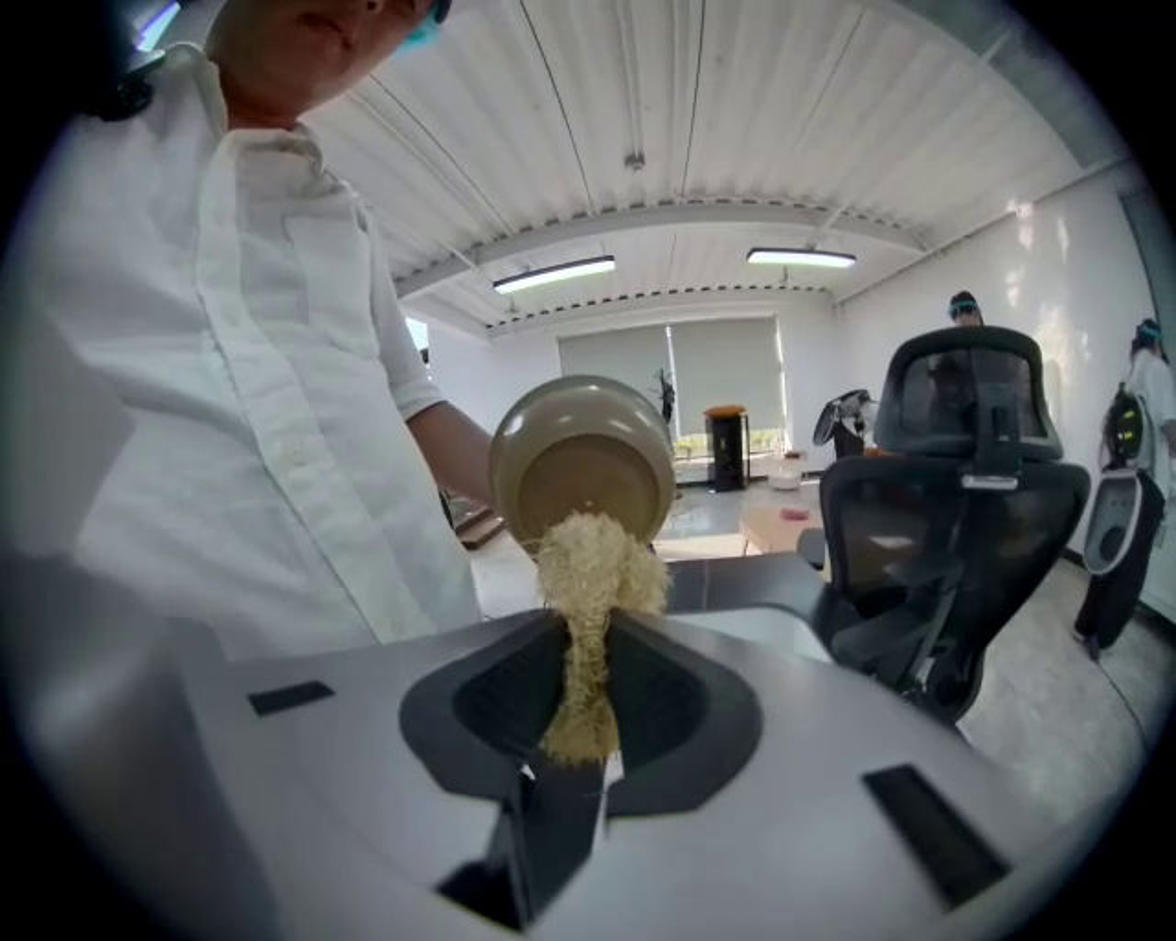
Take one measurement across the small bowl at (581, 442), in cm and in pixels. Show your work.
Real size: about 8.3 cm
Opposite edges: (491, 470), (670, 452)
Size in pixels = sqrt((670 - 491)^2 + (470 - 452)^2) = 180 px
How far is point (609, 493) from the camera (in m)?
0.12
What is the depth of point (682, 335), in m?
3.60
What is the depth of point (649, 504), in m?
0.13
